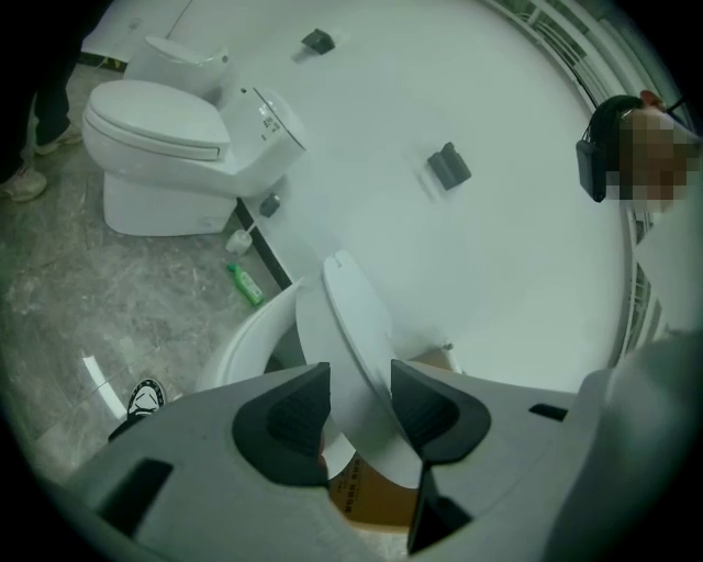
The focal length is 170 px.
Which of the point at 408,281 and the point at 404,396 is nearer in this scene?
the point at 404,396

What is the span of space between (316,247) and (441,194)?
2.121ft

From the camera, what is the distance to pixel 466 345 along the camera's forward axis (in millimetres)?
834

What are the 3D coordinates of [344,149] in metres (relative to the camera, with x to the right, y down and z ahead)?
(-0.061, -0.626, 0.658)

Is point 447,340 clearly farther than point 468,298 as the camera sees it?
Yes

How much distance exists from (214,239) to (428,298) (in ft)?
3.669

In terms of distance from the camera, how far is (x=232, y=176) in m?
0.429

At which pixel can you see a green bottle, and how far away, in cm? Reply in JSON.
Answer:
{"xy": [245, 283], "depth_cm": 69.2}

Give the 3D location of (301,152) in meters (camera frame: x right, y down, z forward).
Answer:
(-0.221, -0.518, 0.539)

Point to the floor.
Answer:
(100,296)

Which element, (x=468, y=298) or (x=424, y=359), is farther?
(x=424, y=359)

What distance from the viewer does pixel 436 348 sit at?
85.7 cm

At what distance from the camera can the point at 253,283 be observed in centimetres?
73.1

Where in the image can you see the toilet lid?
(355, 313)

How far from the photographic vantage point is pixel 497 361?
2.709 ft

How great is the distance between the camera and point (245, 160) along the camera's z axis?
426mm

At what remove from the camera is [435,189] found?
0.645m

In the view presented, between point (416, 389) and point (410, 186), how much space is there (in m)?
0.792

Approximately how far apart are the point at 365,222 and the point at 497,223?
63.6cm

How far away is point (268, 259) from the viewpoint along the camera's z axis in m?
0.896
